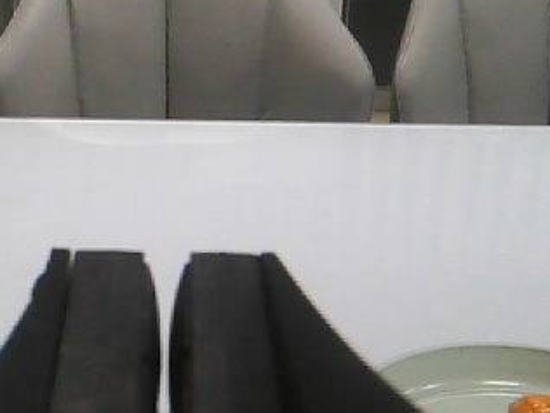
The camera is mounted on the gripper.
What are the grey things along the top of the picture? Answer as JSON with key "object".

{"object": "chairs"}

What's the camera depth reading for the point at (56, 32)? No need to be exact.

~104 cm.

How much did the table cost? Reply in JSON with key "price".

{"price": "can't tell from the photo"}

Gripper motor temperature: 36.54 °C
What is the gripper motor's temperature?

36.54 °C

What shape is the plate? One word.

Round

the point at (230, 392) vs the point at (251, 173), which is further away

The point at (251, 173).

